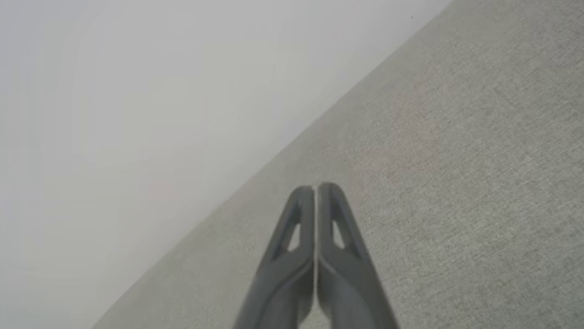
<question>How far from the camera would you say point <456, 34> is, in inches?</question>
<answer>~12.9 in</answer>
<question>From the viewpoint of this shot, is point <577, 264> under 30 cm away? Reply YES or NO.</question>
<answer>YES</answer>
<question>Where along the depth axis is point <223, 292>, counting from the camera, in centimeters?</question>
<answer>~37.5 cm</answer>
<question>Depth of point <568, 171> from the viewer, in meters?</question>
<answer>~0.188 m</answer>
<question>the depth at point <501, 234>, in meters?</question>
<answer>~0.199 m</answer>
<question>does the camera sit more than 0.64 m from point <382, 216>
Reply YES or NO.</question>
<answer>NO</answer>
